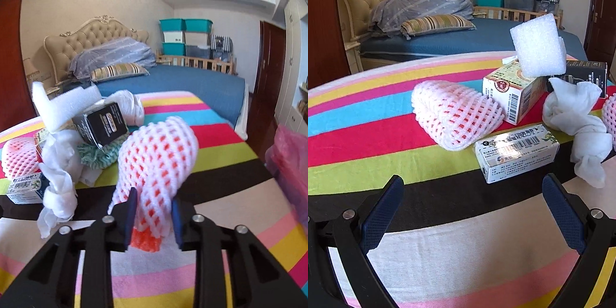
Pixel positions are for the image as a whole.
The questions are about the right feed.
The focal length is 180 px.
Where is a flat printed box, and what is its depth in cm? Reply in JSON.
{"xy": [516, 152], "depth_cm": 15.1}
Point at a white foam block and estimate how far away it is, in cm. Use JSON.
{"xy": [536, 44], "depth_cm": 16.8}
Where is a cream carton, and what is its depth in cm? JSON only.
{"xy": [513, 99], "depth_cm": 19.3}
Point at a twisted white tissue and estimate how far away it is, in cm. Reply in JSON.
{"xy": [574, 117], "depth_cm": 16.0}
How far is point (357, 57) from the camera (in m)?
1.246
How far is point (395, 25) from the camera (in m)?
1.259
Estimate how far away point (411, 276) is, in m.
0.092
